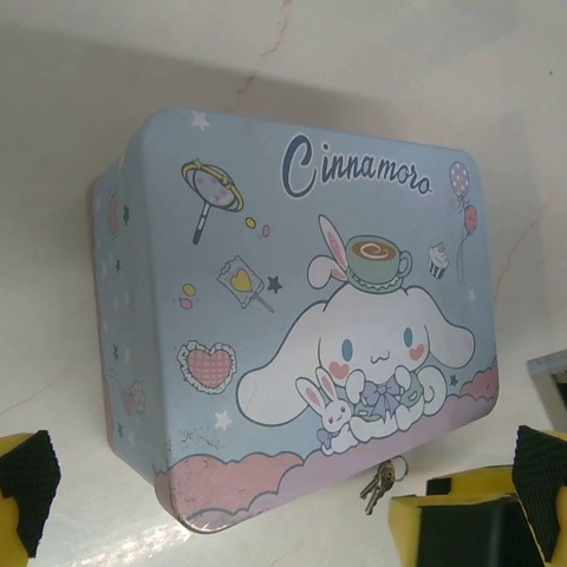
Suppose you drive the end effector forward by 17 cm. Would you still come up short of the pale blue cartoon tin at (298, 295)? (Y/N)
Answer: N
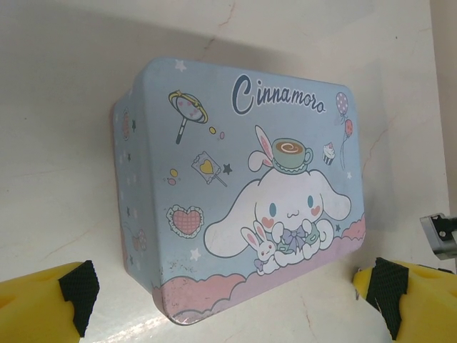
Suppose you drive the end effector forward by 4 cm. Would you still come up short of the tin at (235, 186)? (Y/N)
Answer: Y
